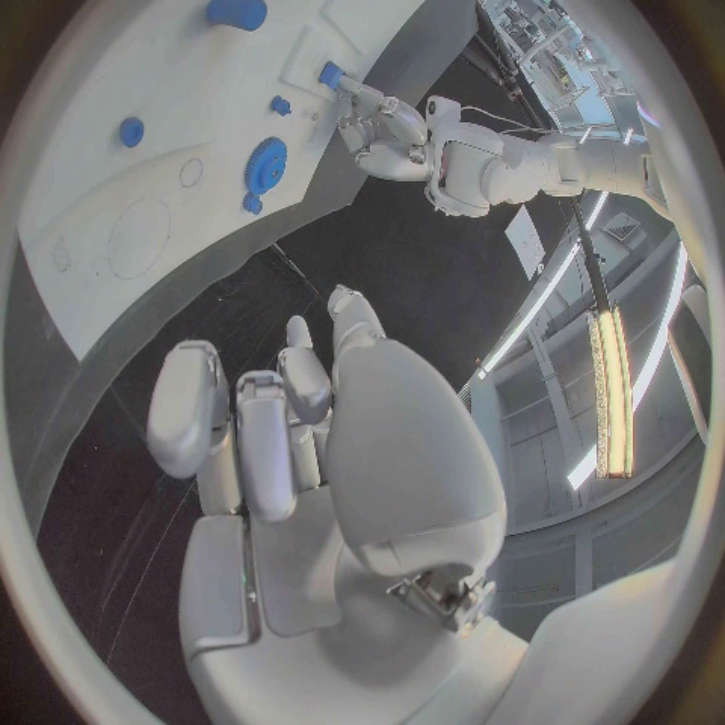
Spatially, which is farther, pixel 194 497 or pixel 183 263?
pixel 194 497

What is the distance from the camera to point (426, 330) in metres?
1.060

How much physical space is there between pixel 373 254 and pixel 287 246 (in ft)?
1.548

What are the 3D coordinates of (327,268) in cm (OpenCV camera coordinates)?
(-14.9, -40.1, 104.2)

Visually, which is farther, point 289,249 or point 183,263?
point 289,249

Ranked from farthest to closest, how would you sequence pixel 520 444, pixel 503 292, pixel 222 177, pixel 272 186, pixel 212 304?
pixel 520 444 → pixel 503 292 → pixel 212 304 → pixel 272 186 → pixel 222 177

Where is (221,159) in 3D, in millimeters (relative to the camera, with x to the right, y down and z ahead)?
(-126, -153, 132)

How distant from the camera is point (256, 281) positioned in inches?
32.14

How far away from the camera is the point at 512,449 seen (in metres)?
2.222

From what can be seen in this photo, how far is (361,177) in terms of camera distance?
58.2 centimetres

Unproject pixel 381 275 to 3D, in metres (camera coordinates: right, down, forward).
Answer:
(0.137, -0.356, 1.013)

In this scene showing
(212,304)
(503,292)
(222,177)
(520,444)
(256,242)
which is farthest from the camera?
(520,444)

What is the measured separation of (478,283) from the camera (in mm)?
936

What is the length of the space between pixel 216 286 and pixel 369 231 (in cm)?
73.1

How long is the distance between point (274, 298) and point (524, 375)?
313.9cm

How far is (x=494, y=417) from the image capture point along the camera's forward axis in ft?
7.286

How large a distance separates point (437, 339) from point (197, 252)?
1.085 metres

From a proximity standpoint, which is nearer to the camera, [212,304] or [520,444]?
[212,304]

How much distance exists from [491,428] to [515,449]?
69.0cm

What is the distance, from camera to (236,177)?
0.548ft

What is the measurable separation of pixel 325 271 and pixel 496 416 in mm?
2560

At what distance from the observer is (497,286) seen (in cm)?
92.2

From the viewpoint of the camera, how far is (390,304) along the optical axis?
41.46 inches
